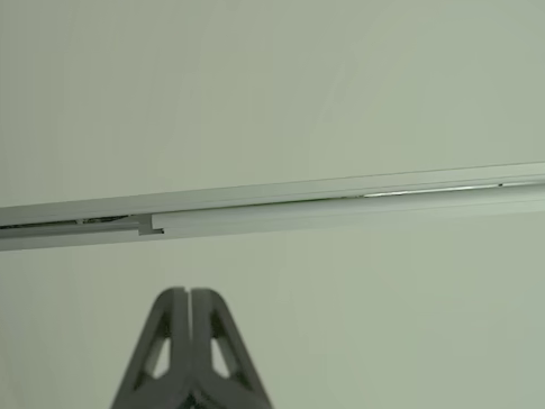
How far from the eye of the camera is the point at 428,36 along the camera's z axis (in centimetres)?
71.2

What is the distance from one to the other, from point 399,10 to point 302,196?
0.251 metres

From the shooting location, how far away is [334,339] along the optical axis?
88.2 centimetres

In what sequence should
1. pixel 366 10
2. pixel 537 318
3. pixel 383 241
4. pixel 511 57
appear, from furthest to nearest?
1. pixel 537 318
2. pixel 383 241
3. pixel 511 57
4. pixel 366 10

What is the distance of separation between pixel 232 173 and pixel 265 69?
0.139m

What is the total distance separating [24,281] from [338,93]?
0.497 meters

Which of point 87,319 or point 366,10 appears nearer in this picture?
point 366,10

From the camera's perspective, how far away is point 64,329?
2.572 feet

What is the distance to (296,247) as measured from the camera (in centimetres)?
79.8

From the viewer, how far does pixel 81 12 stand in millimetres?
618

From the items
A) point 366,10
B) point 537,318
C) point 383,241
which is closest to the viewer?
point 366,10

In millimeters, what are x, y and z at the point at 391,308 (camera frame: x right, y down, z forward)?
(184, 164, 874)

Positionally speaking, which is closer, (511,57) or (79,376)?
(511,57)

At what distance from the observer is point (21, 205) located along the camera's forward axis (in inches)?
27.47

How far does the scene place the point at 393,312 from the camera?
0.878 metres

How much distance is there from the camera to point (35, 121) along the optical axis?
0.657m

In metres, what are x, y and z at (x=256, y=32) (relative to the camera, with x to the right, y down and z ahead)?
(-0.020, -0.199, 0.668)

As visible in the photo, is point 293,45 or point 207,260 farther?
point 207,260

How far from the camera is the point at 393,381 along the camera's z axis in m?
0.942

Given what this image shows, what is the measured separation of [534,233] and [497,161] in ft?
0.457

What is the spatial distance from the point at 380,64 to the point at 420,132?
0.110 meters

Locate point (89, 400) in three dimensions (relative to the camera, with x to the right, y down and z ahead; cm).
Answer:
(-29.8, 32.2, 84.7)

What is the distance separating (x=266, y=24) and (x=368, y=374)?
583 mm
